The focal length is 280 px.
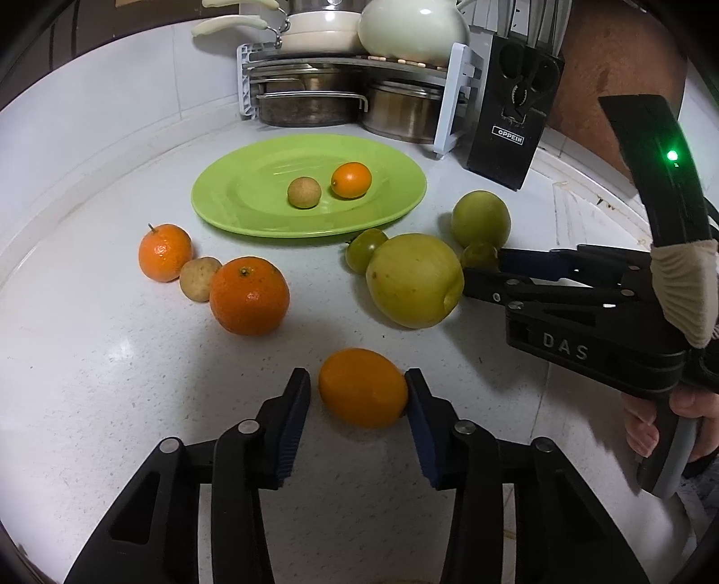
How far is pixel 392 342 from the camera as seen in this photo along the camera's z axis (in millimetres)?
147

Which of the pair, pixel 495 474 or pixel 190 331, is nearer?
pixel 495 474

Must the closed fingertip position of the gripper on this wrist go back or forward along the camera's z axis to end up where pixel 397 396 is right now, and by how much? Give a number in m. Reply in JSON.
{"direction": "back", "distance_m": 0.030}

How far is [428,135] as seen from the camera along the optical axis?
14.08 inches

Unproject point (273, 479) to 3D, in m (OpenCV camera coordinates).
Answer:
(-0.022, 0.048, 0.062)

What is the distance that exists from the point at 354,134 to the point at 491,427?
42.4cm

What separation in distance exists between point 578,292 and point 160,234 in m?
0.232

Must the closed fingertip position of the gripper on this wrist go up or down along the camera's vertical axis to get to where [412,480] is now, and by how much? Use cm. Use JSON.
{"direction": "down", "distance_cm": 4.3}

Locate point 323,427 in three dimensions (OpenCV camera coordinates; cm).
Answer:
(-1.5, 5.6, 11.5)

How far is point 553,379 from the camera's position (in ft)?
0.444

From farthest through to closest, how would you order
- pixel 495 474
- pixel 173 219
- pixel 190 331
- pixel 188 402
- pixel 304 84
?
pixel 304 84 → pixel 173 219 → pixel 190 331 → pixel 188 402 → pixel 495 474

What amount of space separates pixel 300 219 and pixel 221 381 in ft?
0.409

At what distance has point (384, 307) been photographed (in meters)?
0.133

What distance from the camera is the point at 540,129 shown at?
23.0cm

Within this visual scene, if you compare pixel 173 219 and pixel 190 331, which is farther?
pixel 173 219

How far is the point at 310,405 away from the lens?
0.122 metres

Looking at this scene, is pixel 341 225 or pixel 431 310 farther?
pixel 341 225

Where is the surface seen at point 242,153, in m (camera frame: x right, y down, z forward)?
(-0.129, -0.171, 0.261)

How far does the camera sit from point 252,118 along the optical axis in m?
0.437

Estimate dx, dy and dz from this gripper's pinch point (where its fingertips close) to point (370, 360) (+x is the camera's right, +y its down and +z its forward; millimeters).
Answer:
(6, -13, -23)

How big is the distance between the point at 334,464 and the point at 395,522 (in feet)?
0.125

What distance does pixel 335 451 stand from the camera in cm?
10.9

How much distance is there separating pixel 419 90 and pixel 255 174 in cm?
25.5

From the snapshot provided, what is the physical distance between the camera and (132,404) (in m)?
0.106

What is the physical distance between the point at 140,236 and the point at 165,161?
0.219m

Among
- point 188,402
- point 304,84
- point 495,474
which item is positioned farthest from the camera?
point 304,84

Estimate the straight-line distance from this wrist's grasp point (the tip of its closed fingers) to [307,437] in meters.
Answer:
0.038
